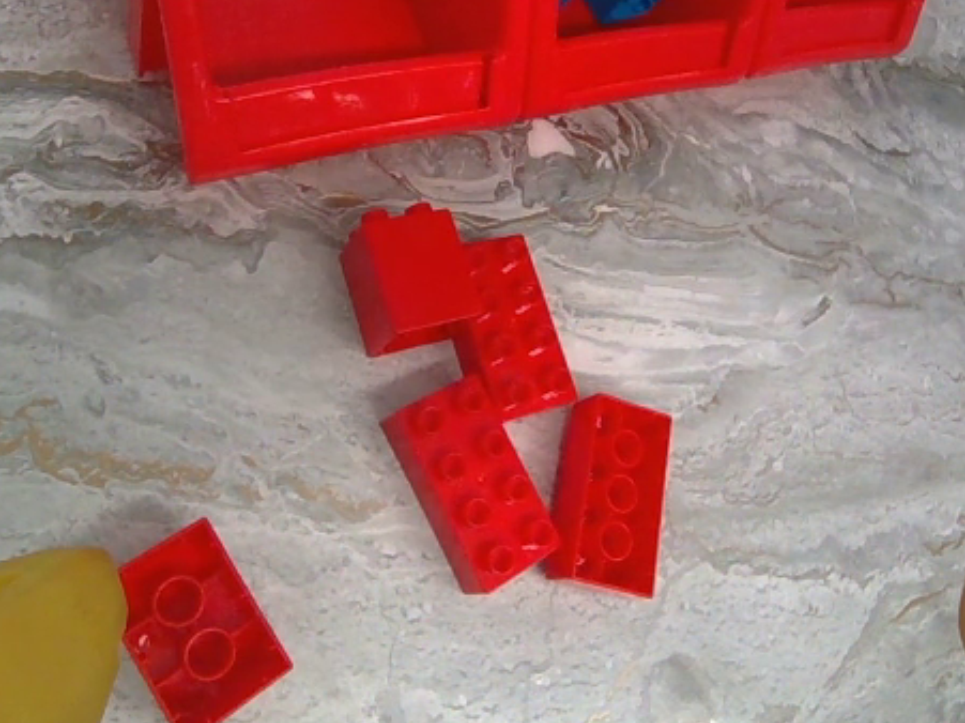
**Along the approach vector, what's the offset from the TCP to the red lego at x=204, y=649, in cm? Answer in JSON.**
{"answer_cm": 8.6}

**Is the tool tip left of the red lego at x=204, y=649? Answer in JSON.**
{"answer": false}

